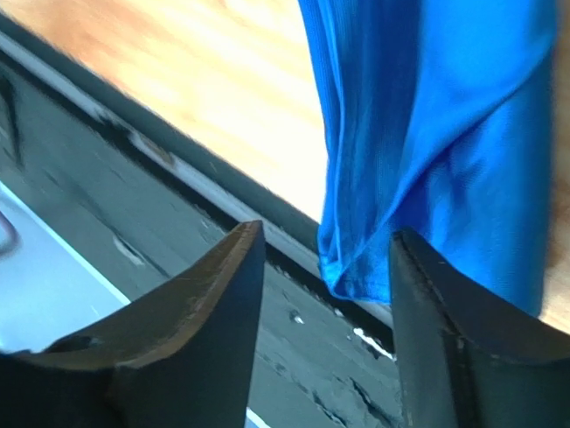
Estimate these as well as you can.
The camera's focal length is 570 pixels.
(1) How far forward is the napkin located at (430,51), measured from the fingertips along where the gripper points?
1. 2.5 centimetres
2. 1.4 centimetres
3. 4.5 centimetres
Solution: 3
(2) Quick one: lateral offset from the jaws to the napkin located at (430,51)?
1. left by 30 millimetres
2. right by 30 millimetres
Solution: 2
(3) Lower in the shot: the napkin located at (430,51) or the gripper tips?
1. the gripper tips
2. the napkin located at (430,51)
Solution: 1
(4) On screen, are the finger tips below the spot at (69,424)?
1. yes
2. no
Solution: 2
